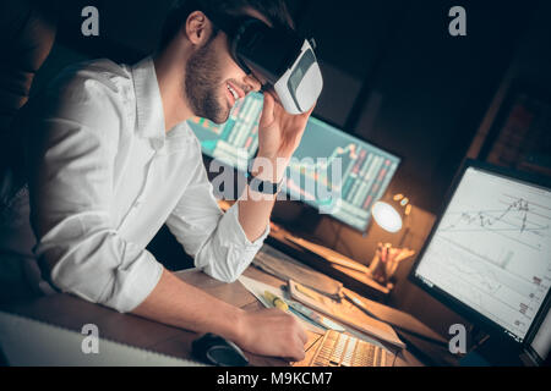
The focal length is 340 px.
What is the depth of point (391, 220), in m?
1.555
